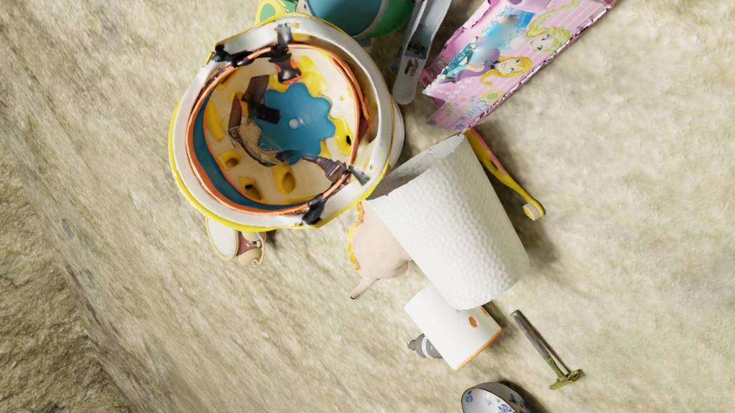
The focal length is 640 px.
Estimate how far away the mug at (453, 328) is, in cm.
83.9
